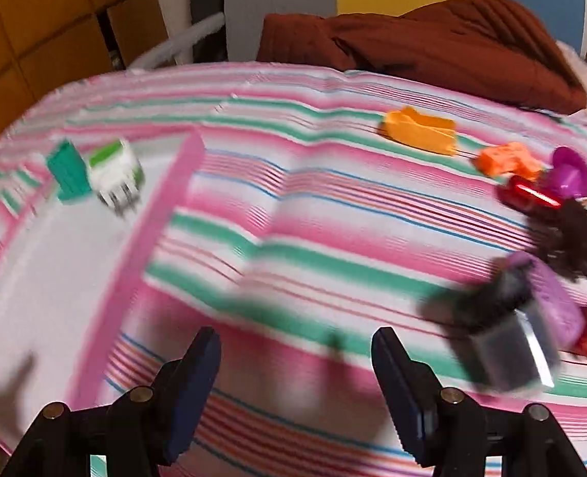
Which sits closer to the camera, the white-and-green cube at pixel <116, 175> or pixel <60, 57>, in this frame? The closer one is the white-and-green cube at pixel <116, 175>.
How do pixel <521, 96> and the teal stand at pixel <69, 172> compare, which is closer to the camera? The nearer one is the teal stand at pixel <69, 172>.
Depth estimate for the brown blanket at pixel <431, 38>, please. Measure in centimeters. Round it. I'd say 34 centimeters.
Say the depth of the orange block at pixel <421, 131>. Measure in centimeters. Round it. 25 centimeters, roughly.
